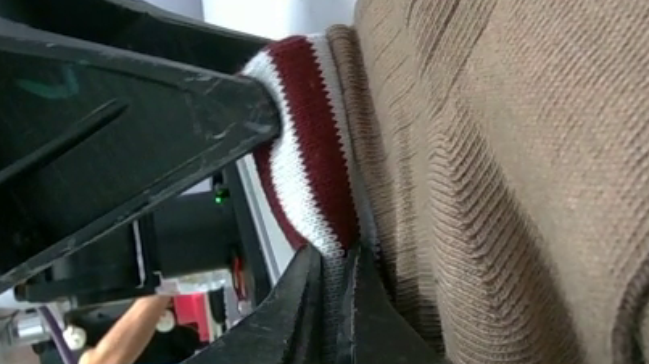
how much do we shift the wrist sideways to center the fingers on the tan fabric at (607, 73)
A. left 32 millimeters B. right 32 millimeters

B

Let me know the depth of the tan fabric.
A. 68 millimeters B. 39 millimeters

A

